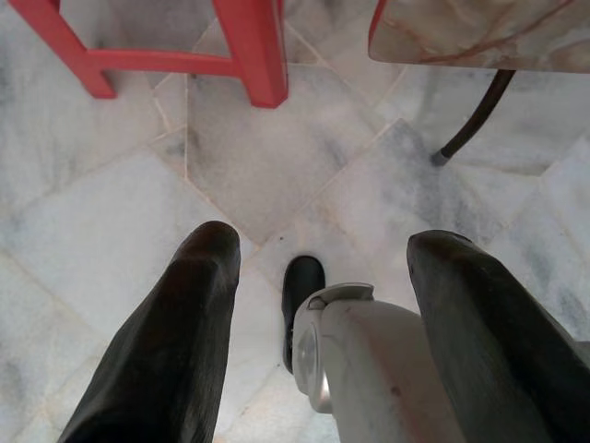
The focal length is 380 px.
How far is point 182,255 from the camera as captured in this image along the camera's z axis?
82 mm

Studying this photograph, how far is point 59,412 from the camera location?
615 millimetres

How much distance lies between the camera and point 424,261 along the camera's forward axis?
94 mm

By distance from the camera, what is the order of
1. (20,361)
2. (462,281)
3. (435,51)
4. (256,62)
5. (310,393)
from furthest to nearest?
(20,361) → (256,62) → (435,51) → (310,393) → (462,281)

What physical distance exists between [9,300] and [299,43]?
65.0 centimetres

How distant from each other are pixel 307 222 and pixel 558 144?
0.465 metres

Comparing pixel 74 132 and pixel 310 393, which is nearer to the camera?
pixel 310 393

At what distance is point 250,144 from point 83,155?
0.280m

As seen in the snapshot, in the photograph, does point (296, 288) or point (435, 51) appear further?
point (296, 288)

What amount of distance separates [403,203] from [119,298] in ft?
1.657

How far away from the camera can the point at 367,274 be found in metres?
0.638

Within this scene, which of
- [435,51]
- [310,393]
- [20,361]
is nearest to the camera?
[310,393]

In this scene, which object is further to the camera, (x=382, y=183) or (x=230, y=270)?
(x=382, y=183)

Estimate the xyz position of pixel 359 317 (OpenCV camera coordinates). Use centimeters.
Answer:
(3.7, 6.0, 22.9)

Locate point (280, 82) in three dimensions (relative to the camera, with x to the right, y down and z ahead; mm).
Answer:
(-27, -209, 575)

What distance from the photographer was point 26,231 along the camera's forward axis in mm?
623

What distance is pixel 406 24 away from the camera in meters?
0.309

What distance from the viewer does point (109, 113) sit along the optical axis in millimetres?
629

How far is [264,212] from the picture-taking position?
0.633m

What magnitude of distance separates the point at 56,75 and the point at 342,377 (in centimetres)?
68.7

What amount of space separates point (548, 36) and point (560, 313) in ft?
1.717

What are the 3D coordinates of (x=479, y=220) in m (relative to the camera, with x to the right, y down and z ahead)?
(0.316, 0.002, 0.650)

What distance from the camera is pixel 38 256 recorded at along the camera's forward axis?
2.040 ft
